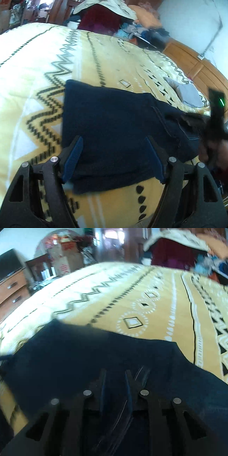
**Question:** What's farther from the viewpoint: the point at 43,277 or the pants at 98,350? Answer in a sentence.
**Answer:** When the point at 43,277 and the pants at 98,350 are compared by camera distance, the farther is the point at 43,277.

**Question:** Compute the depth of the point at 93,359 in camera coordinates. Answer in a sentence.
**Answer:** The depth of the point at 93,359 is 168 millimeters.

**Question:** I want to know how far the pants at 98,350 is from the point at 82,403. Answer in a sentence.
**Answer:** Between the pants at 98,350 and the point at 82,403, the distance is 117 millimeters.

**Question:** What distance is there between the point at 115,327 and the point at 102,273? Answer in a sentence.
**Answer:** The real-world distance between the point at 115,327 and the point at 102,273 is approximately 506 millimeters.

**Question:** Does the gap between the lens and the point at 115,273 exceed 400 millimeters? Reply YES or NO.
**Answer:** YES.

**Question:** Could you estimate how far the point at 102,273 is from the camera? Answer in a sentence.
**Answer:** In camera coordinates, the point at 102,273 has a depth of 565 millimeters.

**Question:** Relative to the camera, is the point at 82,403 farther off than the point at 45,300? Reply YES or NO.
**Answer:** NO.

